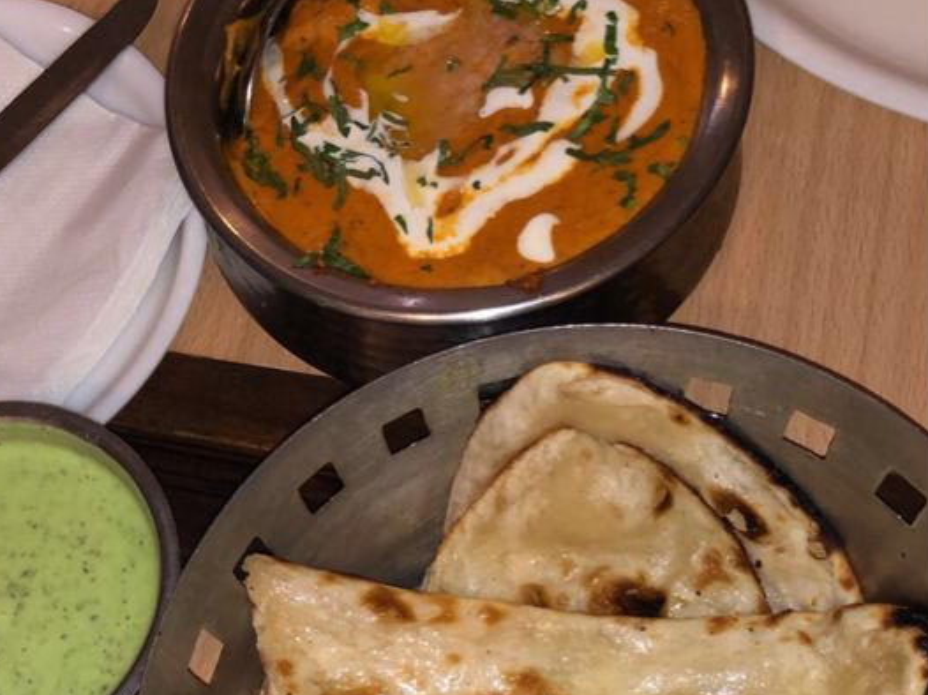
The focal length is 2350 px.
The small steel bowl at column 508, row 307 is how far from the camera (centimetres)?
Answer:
52.0 cm.
